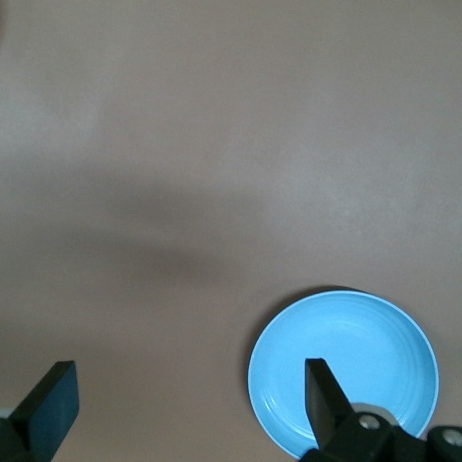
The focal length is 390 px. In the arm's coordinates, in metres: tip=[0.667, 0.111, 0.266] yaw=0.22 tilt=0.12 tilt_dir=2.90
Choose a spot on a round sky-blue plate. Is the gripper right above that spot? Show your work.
Round sky-blue plate: at (345, 372)
Where the gripper would land: (230, 261)
Error right in the image ≈ 0.126 m
Error up in the image ≈ -0.123 m
Image right, in the arm's axes = (cos(yaw), sin(yaw)) = (cos(0.22), sin(0.22)) = (0.976, 0.218)
Image up, in the arm's axes = (-sin(yaw), cos(yaw)) = (-0.218, 0.976)
Move = error right × image right + error up × image up = 0.126 × (0.976, 0.218) + (-0.123) × (-0.218, 0.976) = (0.150, -0.093) m
Target = tip + move = (0.667, 0.111) + (0.150, -0.093) = (0.817, 0.018) m
Distance to move = √(0.150² + (-0.093)²) = 0.176 m
Lined up (within 0.02 m)? 0.176 ≥ 0.02, so no
